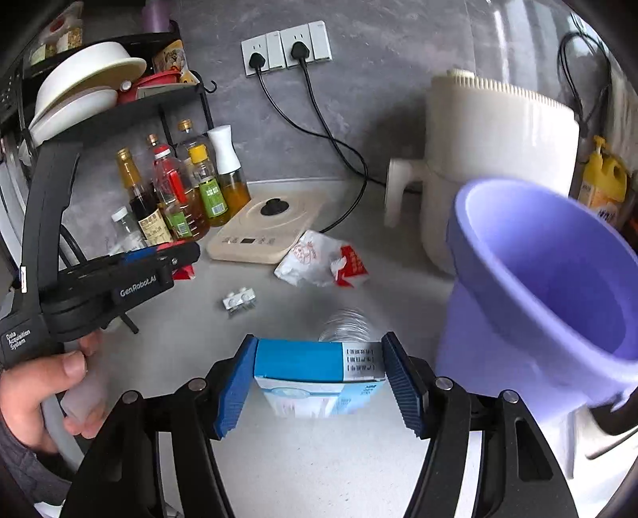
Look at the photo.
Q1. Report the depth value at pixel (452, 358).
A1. about 6.1 inches

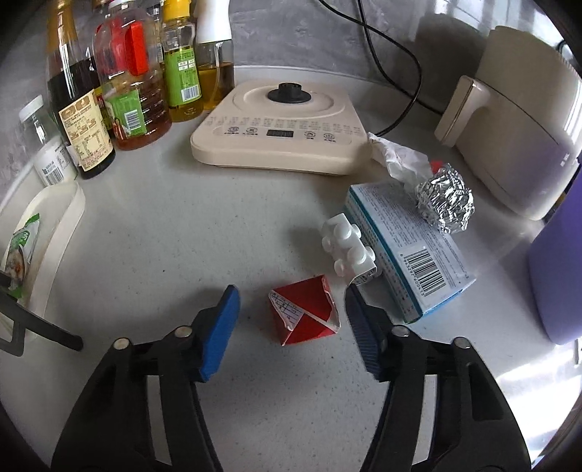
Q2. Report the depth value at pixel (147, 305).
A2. about 4.5 inches

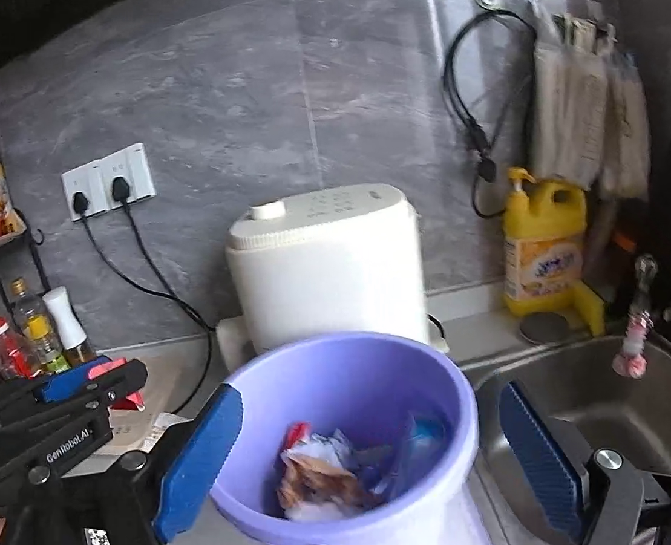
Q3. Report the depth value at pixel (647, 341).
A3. about 16.3 inches

